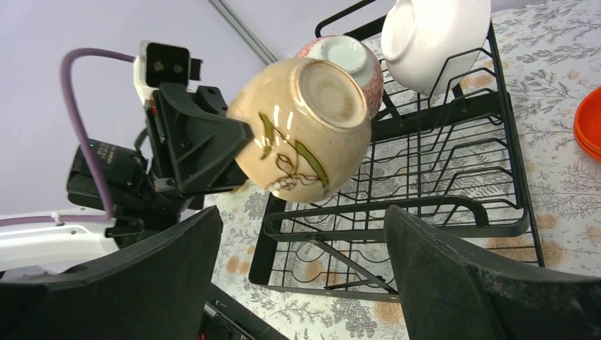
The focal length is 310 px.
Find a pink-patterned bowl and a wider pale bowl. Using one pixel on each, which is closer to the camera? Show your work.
Pink-patterned bowl: pixel (341, 49), depth ~ 31.1 cm
Wider pale bowl: pixel (301, 106), depth ~ 19.8 cm
Comparison: 19.8 < 31.1
Answer: wider pale bowl
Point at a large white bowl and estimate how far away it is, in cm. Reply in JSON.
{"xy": [434, 28], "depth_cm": 24.9}
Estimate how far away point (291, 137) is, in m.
0.200
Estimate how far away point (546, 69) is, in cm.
47.2
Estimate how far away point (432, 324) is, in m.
0.093
